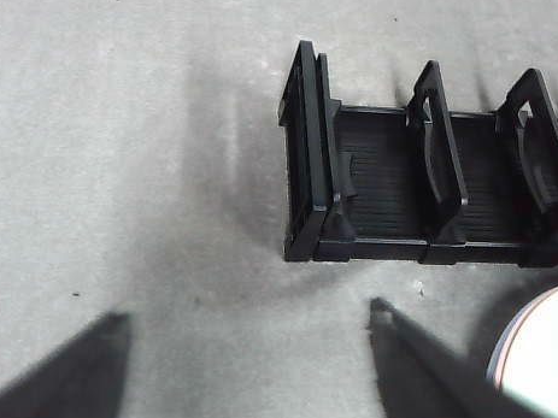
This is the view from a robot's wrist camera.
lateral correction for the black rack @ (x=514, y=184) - right
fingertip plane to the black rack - 25.4 centimeters
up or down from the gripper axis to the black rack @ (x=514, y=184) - down
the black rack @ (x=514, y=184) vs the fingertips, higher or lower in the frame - higher
